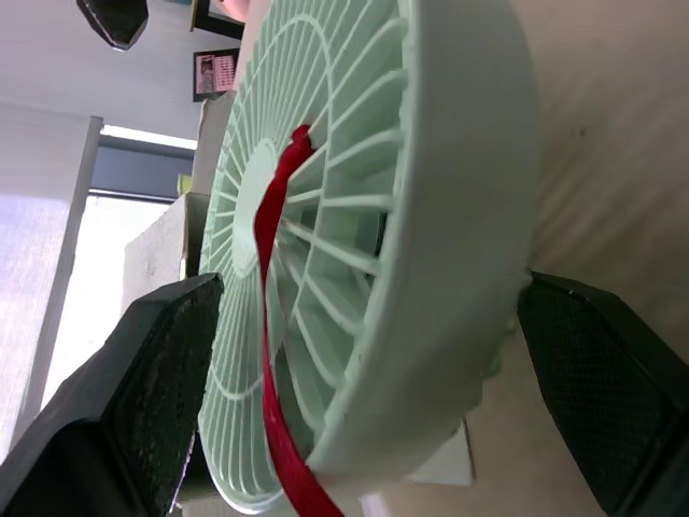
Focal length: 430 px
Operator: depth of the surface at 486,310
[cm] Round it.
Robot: 6 cm
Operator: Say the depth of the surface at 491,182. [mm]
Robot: 60 mm
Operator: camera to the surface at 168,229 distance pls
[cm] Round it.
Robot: 29 cm
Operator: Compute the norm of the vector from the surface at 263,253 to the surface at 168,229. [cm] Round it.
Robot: 22 cm
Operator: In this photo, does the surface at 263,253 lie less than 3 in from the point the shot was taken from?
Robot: No
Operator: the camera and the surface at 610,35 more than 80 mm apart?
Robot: Yes
